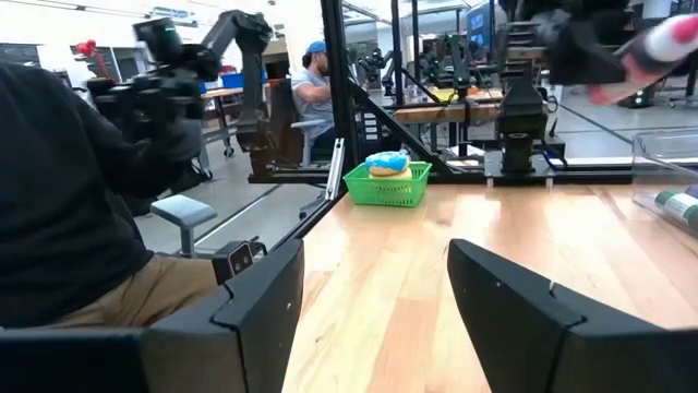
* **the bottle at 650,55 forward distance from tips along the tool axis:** 9 inches.
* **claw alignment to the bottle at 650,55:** Right: 9 inches; up: 2 inches.
